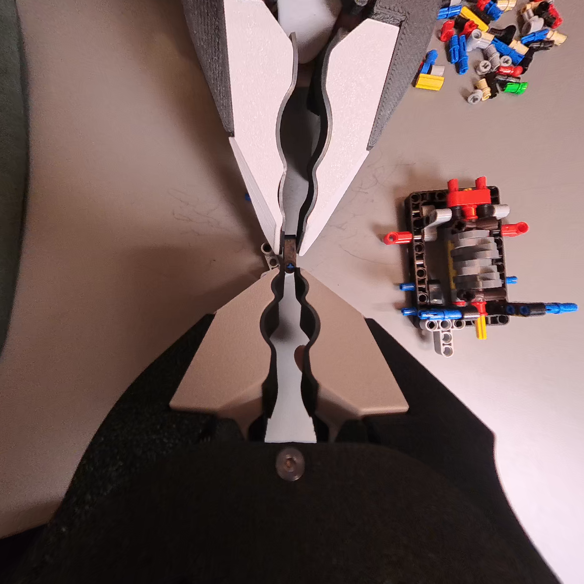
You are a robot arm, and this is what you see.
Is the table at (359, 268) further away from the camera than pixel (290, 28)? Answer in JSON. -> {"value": true}
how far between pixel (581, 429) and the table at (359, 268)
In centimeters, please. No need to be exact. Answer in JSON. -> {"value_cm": 17}
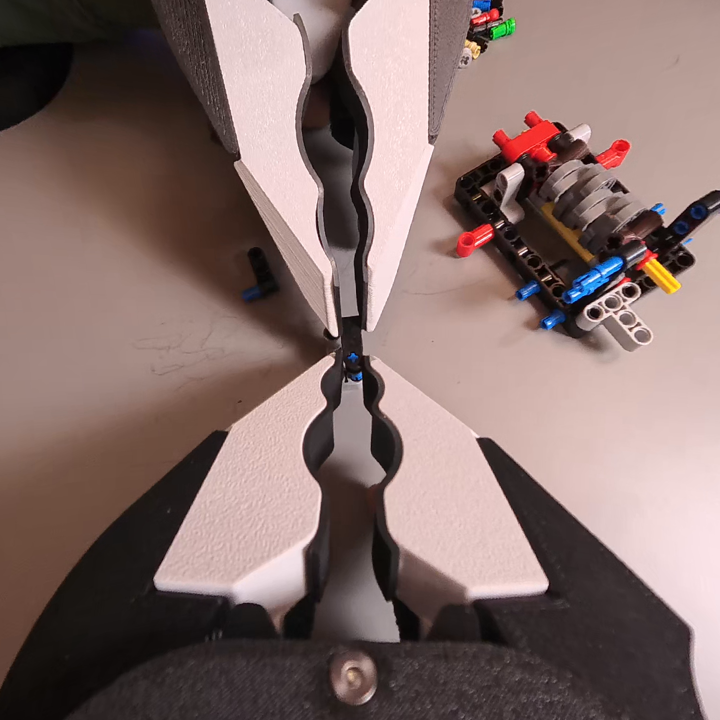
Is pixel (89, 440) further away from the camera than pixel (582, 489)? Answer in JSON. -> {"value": true}
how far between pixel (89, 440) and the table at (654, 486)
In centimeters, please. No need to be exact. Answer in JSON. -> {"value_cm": 23}
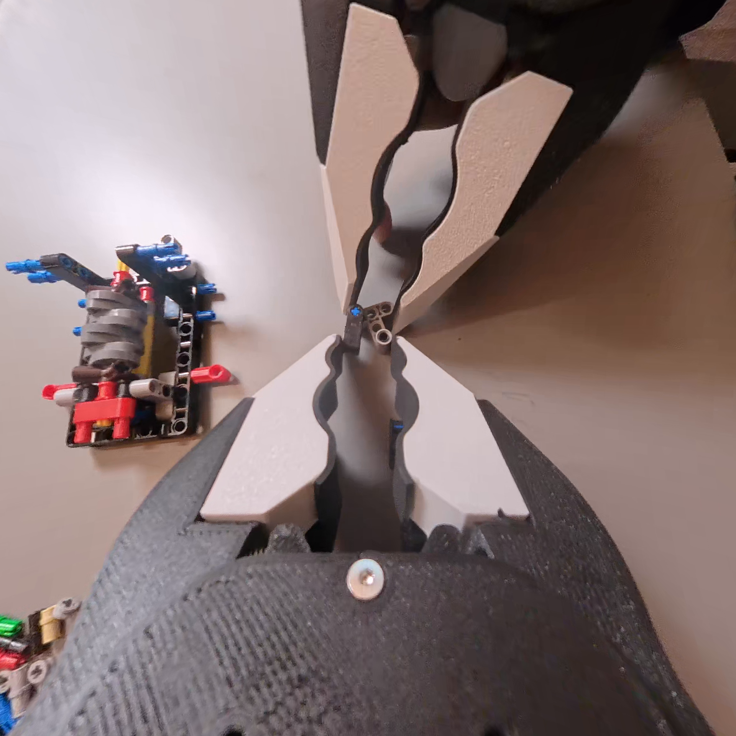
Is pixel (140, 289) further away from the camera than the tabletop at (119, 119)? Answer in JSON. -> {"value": false}
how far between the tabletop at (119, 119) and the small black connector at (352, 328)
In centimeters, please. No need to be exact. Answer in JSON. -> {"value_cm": 22}
